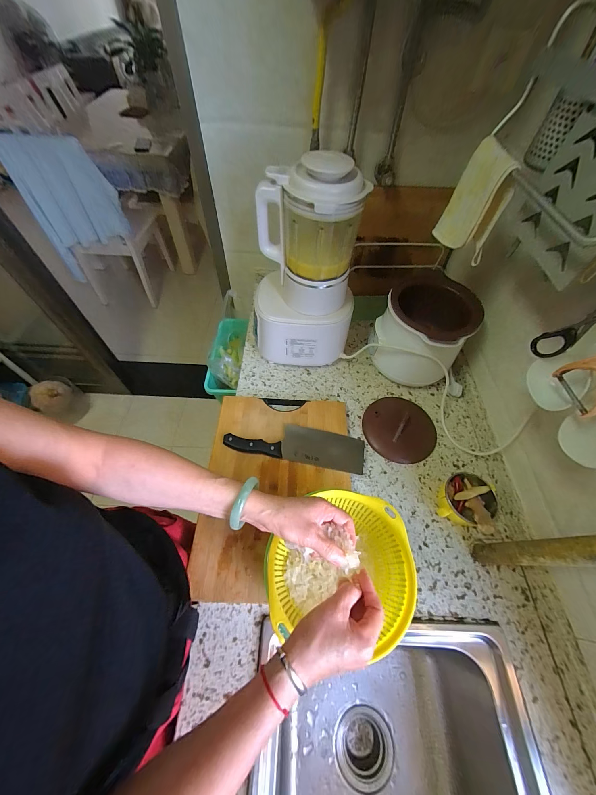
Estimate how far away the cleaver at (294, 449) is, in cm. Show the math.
Endpoints: (223, 436), (364, 462)
Physical span: about 30.9 cm
Span in pixels = sqrt((364 - 223)^2 + (462 - 436)^2) = 143 px
Focal length: about 280 px
Distance from the camera = focal length * physical span / span in pixels = 280 * 30.9 / 143 = 60.5 cm
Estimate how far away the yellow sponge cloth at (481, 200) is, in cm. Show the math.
Endpoints: (506, 149), (453, 250)
Physical span: about 19.5 cm
Span in pixels = sqrt((506 - 453)^2 + (250 - 149)^2) = 114 px
Distance from the camera = focal length * physical span / span in pixels = 280 * 19.5 / 114 = 47.9 cm
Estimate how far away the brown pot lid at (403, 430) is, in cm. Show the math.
Endpoints: (362, 429), (436, 429)
Physical span: about 17.1 cm
Span in pixels = 436 - 362 = 74 px
Distance from the camera = focal length * physical span / span in pixels = 280 * 17.1 / 74 = 64.7 cm
